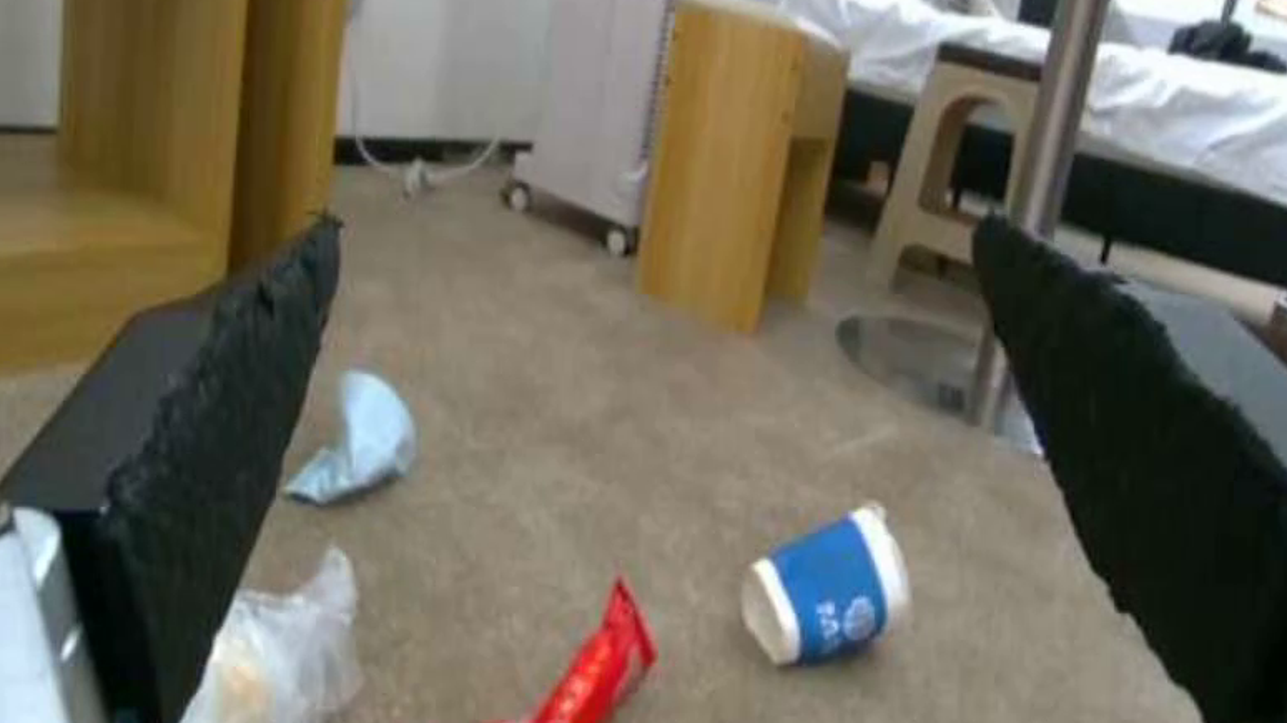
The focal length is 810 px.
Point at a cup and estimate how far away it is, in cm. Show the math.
Pixel: (827, 589)
Edges: (752, 634), (903, 558)
Size in pixels = sqrt((903 - 752)**2 + (634 - 558)**2) = 169 px
Actual size ~ 13.5 cm
Distance = focal length * actual size / size in pixels = 810 * 13.5 / 169 = 64.7 cm
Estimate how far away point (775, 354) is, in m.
1.35
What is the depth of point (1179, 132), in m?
2.22
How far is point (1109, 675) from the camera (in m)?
0.74
